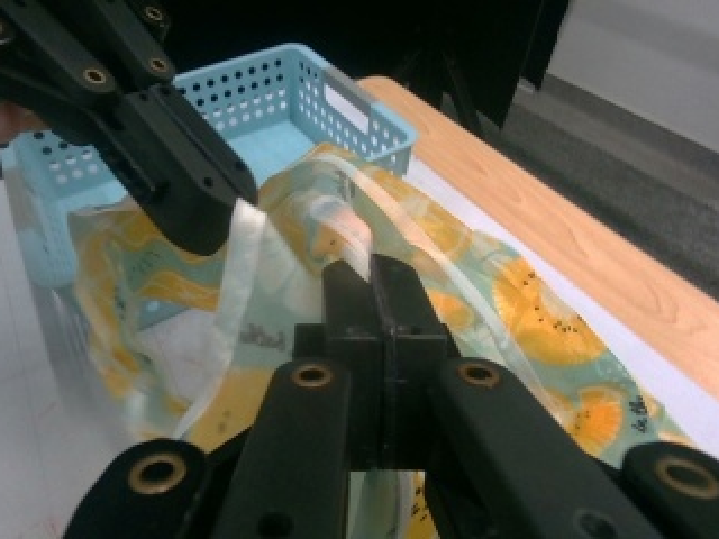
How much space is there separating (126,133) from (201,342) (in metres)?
0.26

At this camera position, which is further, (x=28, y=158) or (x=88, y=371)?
(x=28, y=158)

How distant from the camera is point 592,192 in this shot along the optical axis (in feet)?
4.96

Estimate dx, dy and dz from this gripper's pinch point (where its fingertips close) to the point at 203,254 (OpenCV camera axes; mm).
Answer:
(-39, -10, 7)

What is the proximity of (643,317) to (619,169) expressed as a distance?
1.36 metres

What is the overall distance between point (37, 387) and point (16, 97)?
0.951 feet

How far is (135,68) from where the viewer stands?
126 millimetres

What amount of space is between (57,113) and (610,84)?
191.6 cm

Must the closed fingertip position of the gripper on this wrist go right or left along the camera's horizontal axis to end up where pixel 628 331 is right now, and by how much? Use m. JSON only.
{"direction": "right", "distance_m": 0.193}

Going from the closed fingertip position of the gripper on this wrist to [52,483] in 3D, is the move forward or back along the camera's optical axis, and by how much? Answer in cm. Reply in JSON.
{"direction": "forward", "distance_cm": 17.0}

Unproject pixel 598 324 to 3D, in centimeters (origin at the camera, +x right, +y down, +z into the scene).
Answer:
(17.4, 4.0, 37.1)

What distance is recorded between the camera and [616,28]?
1.59 metres

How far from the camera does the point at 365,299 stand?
9.3cm

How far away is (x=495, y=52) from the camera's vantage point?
1432 millimetres

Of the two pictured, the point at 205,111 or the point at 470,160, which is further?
the point at 470,160

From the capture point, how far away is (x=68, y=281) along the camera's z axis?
287mm

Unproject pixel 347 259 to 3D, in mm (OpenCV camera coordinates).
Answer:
(-3, -3, 122)

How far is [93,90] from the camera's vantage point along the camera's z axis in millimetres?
108

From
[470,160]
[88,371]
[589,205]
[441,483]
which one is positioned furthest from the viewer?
[589,205]

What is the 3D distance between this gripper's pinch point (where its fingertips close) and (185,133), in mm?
60

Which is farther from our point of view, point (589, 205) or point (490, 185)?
point (589, 205)

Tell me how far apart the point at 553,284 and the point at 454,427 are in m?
0.36

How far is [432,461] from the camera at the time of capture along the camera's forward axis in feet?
0.25

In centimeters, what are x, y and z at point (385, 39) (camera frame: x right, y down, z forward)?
(7.2, -66.6, 141.7)

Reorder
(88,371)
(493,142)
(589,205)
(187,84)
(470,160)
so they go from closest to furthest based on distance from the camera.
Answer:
(88,371), (187,84), (470,160), (589,205), (493,142)

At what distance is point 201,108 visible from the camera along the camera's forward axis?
48.0 centimetres
